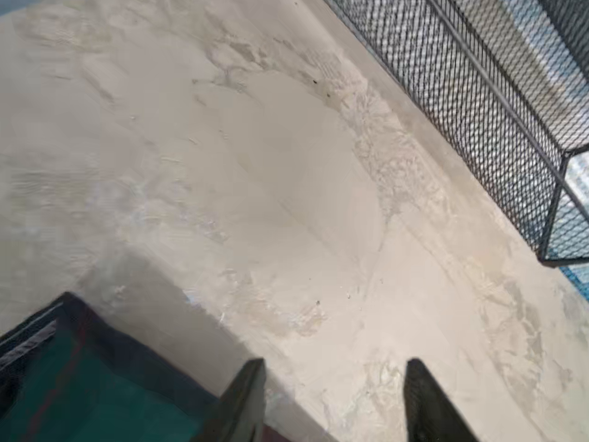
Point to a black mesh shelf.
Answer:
(532, 74)

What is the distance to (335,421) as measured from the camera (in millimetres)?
201

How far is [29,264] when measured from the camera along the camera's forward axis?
0.531 ft

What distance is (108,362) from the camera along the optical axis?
0.531 ft

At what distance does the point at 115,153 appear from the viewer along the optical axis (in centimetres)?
18.6

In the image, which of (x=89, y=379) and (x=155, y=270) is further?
(x=155, y=270)

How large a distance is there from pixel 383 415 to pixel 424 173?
7.74 inches

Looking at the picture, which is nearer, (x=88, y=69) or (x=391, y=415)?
(x=88, y=69)

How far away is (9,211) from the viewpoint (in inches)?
6.43

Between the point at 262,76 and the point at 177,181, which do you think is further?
the point at 262,76

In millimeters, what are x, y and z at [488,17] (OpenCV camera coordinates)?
(165, -161, 233)

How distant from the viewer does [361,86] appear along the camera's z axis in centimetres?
28.3

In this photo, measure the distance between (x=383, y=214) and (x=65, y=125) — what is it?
0.215 meters

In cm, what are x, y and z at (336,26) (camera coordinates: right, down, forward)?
(4.1, -17.8, 28.8)

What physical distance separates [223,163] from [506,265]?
0.303 meters

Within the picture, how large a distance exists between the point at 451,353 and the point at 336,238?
0.137 m

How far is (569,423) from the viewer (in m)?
0.294

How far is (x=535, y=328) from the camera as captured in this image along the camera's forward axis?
12.06 inches
